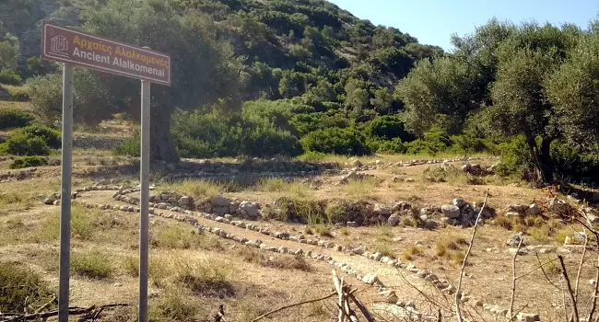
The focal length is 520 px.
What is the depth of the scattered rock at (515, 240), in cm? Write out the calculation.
Opposite edges: (505, 242), (523, 237)
True size ≈ 35.4 cm
Size in pixels = √((523 − 505)² + (242 − 237)²) = 19 px
Distance = focal length × true size / size in pixels = 520 × 35.4 / 19 = 968.8 cm
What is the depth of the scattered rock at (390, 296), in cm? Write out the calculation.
Opposite edges: (386, 290), (394, 303)
True size ≈ 19.3 cm
Size in pixels = √((394 − 386)² + (303 − 290)²) = 15 px
Distance = focal length × true size / size in pixels = 520 × 19.3 / 15 = 669.1 cm
